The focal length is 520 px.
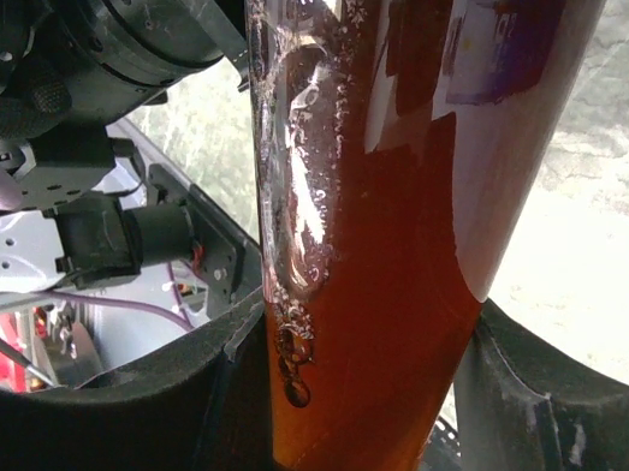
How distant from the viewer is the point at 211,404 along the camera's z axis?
0.08 metres

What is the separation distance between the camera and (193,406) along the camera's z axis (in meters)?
0.07

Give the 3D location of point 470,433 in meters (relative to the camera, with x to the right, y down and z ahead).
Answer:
(0.029, 0.036, 0.094)

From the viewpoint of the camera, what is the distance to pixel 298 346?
0.10m

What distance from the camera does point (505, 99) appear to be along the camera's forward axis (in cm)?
7.5

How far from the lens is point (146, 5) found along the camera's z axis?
0.573 ft

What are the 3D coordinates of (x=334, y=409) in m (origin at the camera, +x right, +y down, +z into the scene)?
(0.004, 0.035, 0.107)

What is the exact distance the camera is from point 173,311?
664 mm

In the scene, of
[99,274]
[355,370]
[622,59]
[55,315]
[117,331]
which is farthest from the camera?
[55,315]

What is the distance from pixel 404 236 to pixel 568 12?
0.04m

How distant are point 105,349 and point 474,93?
0.97 m

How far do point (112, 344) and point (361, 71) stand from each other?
916 mm

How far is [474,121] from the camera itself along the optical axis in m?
0.08

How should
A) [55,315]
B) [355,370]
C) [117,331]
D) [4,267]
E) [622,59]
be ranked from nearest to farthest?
[355,370] < [622,59] < [4,267] < [117,331] < [55,315]

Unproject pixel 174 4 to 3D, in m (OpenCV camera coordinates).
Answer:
(-0.044, -0.074, 0.171)

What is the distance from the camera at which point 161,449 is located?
62 mm

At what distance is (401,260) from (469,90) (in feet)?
0.10

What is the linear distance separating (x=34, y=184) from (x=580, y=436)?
0.818 feet

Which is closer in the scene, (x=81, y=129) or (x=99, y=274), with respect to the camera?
(x=81, y=129)

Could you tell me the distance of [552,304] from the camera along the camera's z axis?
27.3cm

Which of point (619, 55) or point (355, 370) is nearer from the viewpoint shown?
point (355, 370)

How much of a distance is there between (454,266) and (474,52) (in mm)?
37

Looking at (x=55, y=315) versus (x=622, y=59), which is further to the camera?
(x=55, y=315)
